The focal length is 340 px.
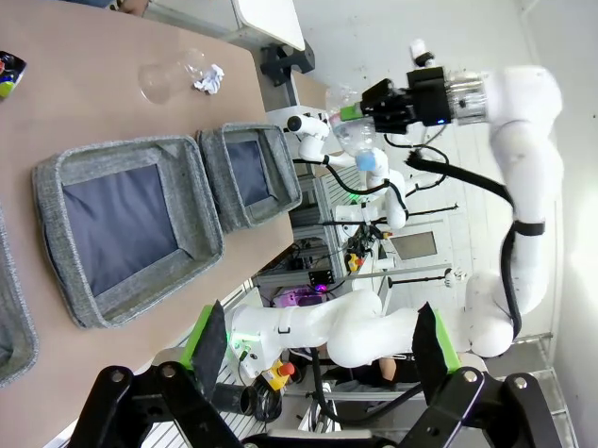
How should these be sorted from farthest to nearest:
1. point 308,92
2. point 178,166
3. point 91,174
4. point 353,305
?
point 308,92, point 353,305, point 178,166, point 91,174

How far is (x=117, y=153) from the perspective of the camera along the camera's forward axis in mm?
465

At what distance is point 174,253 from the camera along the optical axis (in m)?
0.575

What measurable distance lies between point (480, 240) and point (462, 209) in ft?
0.997

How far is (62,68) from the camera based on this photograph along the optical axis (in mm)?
382

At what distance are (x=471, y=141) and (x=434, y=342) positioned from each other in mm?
2700

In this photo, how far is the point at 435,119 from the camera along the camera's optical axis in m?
0.473

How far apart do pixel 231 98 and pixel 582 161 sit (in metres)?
2.397

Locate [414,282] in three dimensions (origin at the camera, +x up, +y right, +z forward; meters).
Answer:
(-0.493, 0.976, 2.765)

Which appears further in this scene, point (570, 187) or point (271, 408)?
point (570, 187)

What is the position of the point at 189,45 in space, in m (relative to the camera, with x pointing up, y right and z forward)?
(0.400, -0.247, 0.672)

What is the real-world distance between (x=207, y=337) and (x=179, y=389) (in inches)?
1.20

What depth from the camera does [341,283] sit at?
2.030 m

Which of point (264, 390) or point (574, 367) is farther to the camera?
point (574, 367)

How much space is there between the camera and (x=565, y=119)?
6.253ft

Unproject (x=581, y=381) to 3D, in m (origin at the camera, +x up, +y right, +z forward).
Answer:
(-1.274, 2.292, 1.867)

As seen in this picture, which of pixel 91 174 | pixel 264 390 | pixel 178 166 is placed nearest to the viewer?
pixel 91 174

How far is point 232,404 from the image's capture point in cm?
74.7

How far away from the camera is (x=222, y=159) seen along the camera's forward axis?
65.0cm

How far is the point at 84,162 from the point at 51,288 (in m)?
0.178

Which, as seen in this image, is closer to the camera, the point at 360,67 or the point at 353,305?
the point at 353,305

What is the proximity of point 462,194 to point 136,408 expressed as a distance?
2.800 meters

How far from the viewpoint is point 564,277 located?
7.510ft
